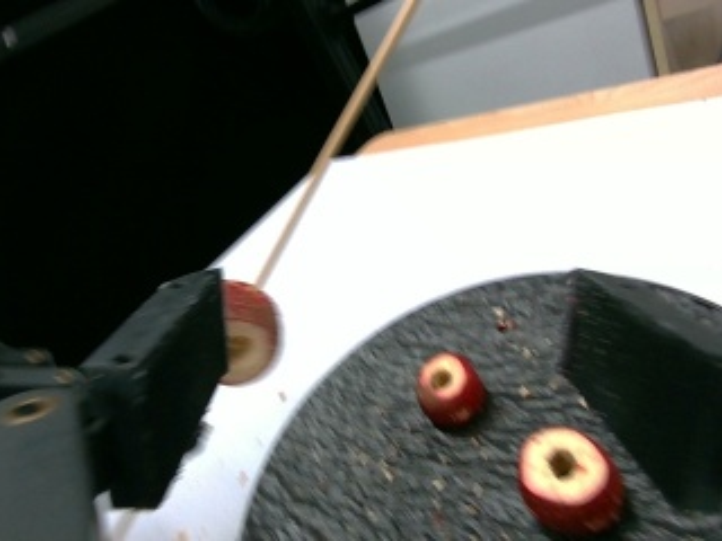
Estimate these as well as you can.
What's the depth to the skewered fruit at <249, 332>?
Answer:
141 mm.
distance from camera to the surface at <341, 422>?
Answer:
234 mm.
closer to camera: the surface at <359, 264> or the surface at <287, 404>?
Answer:
The surface at <287, 404>.
what is distance of the surface at <416, 80> to the camera
Answer:
1681 mm.
distance camera the surface at <630, 273>
Answer:
239 mm.
